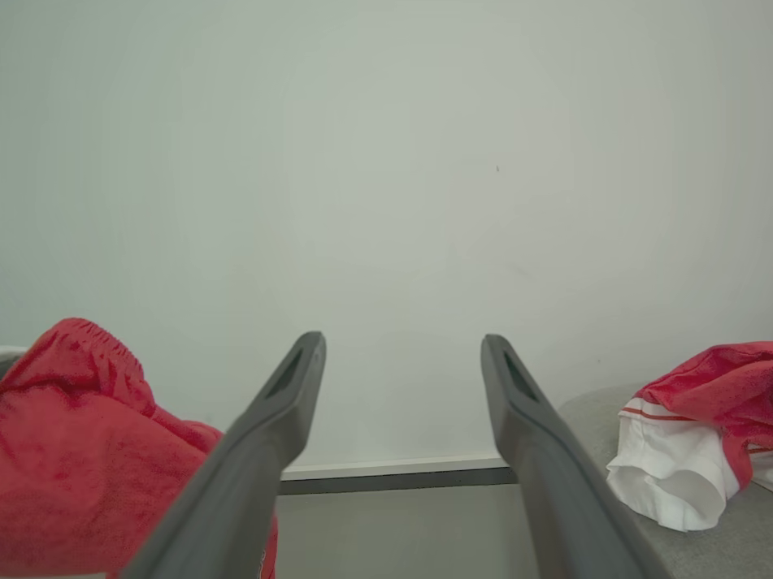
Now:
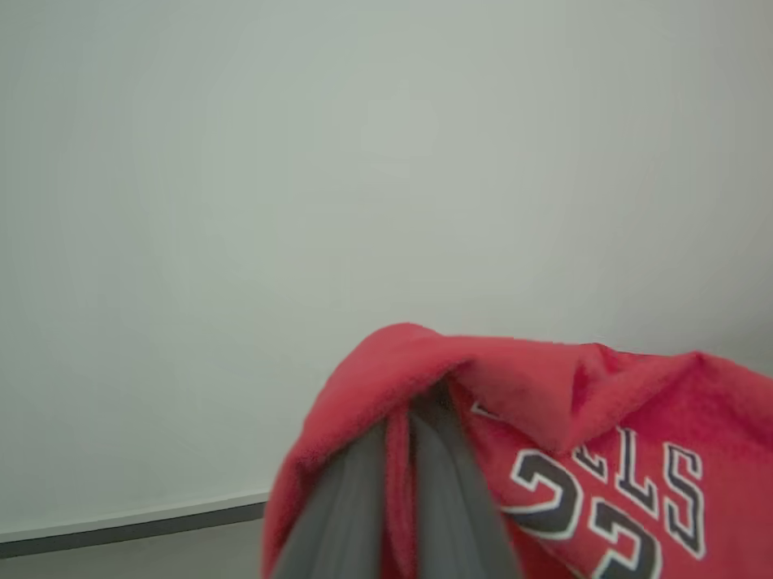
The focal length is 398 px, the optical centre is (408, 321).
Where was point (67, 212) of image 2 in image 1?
[204, 184]
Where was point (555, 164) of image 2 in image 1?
[720, 133]
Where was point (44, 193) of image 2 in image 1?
[185, 166]
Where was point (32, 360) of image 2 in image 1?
[168, 323]
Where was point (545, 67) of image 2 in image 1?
[718, 19]
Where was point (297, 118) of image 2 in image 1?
[428, 85]
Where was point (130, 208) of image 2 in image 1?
[261, 181]
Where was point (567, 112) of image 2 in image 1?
[741, 71]
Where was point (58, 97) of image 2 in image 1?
[201, 70]
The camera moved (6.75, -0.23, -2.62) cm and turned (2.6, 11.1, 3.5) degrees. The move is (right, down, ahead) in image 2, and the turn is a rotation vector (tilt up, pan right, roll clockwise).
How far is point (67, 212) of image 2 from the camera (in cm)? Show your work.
Match in image 1: (204, 184)
Lens distortion: too large to triangulate
Depth by eye ≈ 60.0 cm
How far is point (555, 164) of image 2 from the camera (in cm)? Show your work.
Match in image 1: (720, 133)
Lens distortion: too large to triangulate
Depth by eye ≈ 65.7 cm
